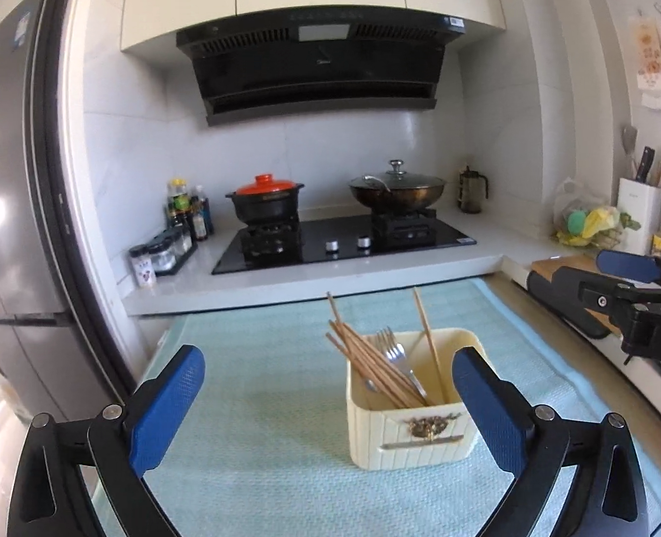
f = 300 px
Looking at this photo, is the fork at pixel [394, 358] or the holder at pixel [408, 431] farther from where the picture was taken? fork
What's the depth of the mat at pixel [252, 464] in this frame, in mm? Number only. 312
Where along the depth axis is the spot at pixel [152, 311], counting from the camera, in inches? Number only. 25.8
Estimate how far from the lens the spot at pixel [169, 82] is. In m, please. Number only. 0.901
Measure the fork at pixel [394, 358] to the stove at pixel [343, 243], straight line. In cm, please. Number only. 54.0
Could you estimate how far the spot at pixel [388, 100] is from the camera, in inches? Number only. 37.8
